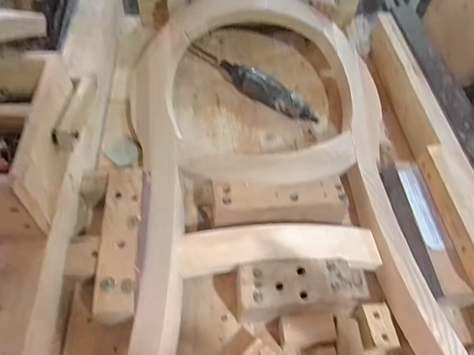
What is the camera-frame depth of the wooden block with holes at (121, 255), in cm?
54.7
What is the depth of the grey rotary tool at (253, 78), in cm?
78.2
